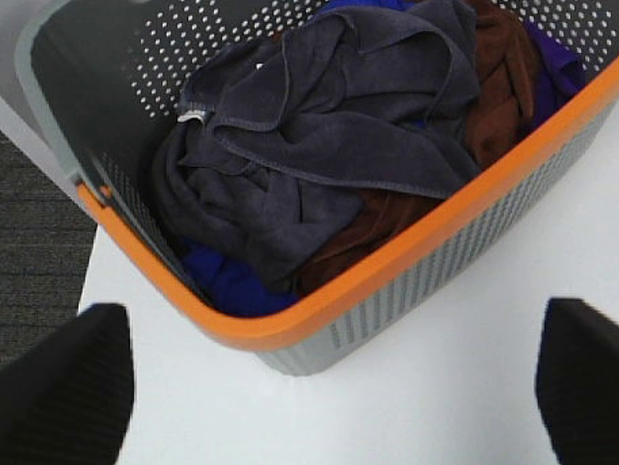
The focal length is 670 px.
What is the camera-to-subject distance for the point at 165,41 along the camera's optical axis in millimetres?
490

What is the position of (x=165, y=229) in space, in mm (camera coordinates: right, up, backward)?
(-109, 2, -514)

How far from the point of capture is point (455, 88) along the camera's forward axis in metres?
0.47

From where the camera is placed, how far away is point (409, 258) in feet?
1.10

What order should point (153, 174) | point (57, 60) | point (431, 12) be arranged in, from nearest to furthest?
point (57, 60) < point (431, 12) < point (153, 174)

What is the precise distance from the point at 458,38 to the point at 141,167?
268mm

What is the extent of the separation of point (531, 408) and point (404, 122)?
0.22 metres

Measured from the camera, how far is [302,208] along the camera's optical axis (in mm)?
476

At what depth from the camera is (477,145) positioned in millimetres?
462

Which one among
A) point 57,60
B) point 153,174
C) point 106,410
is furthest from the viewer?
point 153,174

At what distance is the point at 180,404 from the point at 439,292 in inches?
8.23

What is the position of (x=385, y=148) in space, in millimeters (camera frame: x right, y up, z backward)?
(52, 58, -457)

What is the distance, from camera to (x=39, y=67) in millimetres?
406

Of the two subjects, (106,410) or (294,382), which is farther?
(294,382)

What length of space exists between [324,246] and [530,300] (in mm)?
169

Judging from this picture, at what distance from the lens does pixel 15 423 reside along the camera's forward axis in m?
0.08

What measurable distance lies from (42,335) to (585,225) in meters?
1.07

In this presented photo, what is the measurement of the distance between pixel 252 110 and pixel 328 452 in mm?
247

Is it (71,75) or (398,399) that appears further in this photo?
(398,399)

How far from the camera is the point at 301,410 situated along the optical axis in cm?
49.6

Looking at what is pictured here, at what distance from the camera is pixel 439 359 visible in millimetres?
497

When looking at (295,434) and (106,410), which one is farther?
(295,434)

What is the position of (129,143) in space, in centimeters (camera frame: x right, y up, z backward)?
(-14.0, 7.0, -52.4)
